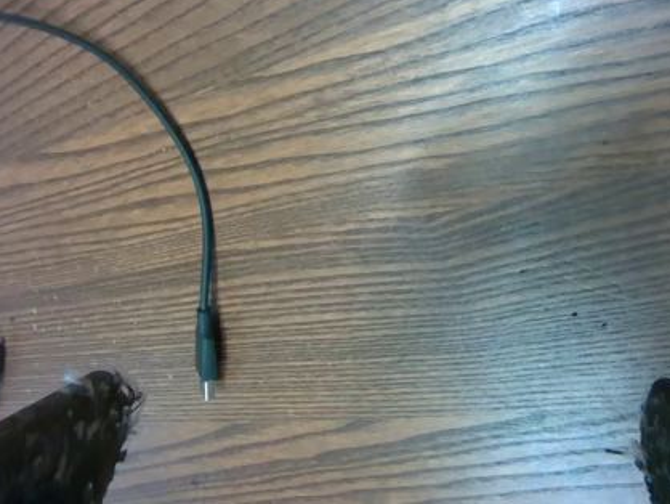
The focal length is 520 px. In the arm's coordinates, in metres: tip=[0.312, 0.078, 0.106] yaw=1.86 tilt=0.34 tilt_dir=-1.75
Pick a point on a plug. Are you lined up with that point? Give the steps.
Plug: at (207, 358)
Going straight down, the gripper lands at: (485, 225)
Offset right in the picture ≈ -0.131 m
Offset up in the picture ≈ -0.080 m
Picture right, in the arm's axes = (cos(yaw), sin(yaw)) = (cos(1.86), sin(1.86)) = (-0.285, 0.958)
Picture up, in the arm's axes = (-sin(yaw), cos(yaw)) = (-0.958, -0.285)
Move = offset right * picture right + offset up * picture up = -0.131 * (-0.285, 0.958) + (-0.080) * (-0.958, -0.285) = (0.114, -0.103) m
Target = tip + move = (0.312, 0.078) + (0.114, -0.103) = (0.426, -0.025) m
Distance to move = sqrt(0.114^2 + (-0.103)^2) = 0.154 m
Lined up (within 0.02 m)? 0.154 >= 0.02, so no
